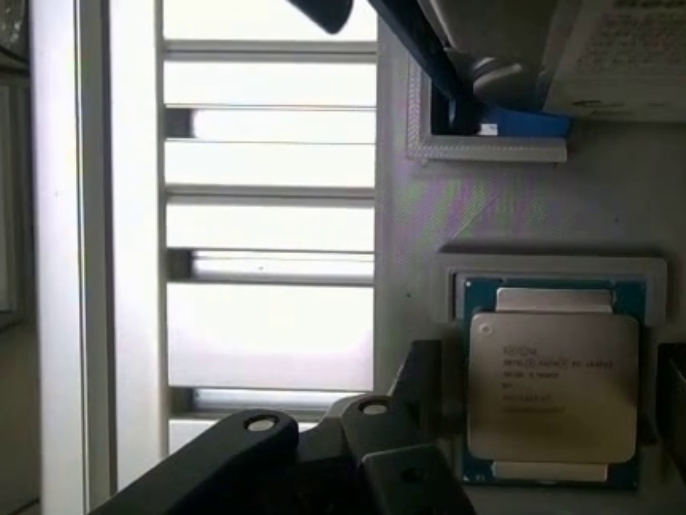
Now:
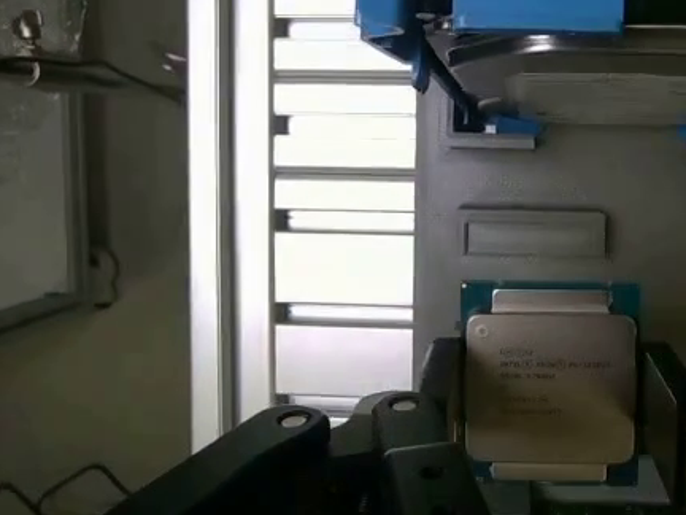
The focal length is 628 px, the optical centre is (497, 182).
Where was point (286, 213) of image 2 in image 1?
[185, 253]
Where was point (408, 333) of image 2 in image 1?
hidden
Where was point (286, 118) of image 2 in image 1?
[183, 115]
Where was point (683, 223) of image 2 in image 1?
out of view
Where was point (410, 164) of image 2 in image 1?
[367, 182]
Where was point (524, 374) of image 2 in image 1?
moved
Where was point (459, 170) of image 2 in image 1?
[441, 193]
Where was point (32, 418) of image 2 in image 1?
out of view
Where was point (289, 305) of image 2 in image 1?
[191, 389]
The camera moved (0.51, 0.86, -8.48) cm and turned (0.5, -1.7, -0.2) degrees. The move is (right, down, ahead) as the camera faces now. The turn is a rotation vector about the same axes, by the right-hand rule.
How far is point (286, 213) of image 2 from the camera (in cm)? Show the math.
In image 1: (185, 253)
Lens distortion: small
Without the rotation = (185, 253) rotated by (-0.5, 1.7, 0.2) degrees = (207, 256)
Parallax in x = 207 - 286 = -79 px
Pixels from centre = 207 - 497 = -290 px
Depth = (focal length · move right - pixels from centre · move ahead) / parallax = (628 · 0.51 - (-290) · (-8.48)) / (-79) = (320.28 - 2459.2) / (-79) = -2138.92 / (-79) = 27.1 cm
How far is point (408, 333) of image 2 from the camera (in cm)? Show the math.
In image 1: hidden, so can't triangulate
Estimated depth ≈ 26.2 cm
